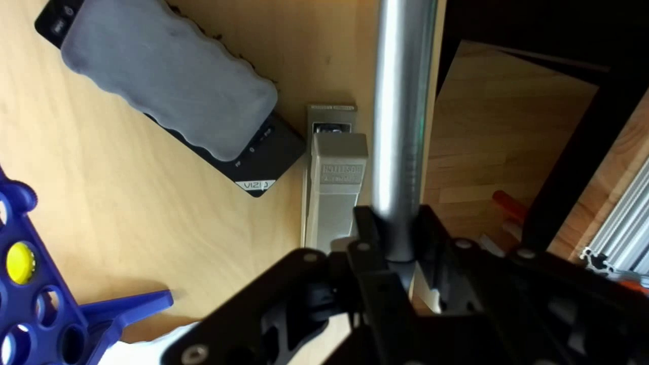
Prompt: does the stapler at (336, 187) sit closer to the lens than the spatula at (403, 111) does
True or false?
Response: false

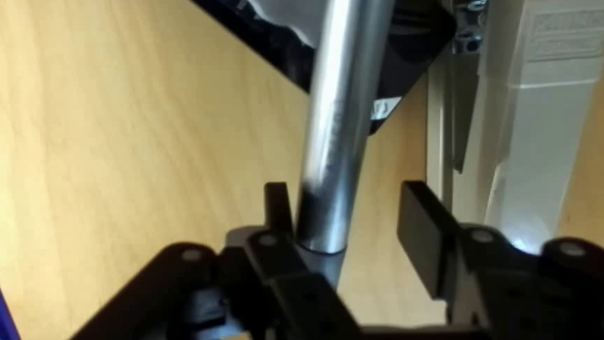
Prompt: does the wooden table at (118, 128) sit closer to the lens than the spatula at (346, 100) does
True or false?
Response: false

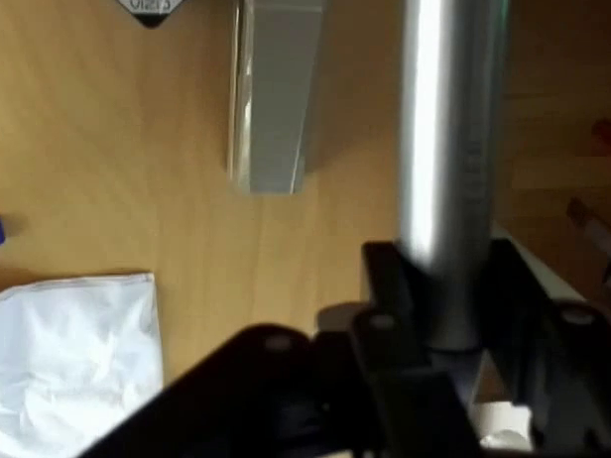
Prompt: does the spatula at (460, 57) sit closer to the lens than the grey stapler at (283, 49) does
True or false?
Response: true

